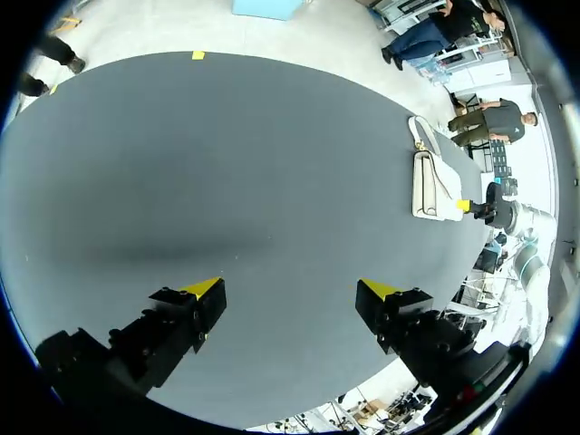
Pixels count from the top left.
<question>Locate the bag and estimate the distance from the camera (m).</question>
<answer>(433, 187), 0.32 meters</answer>
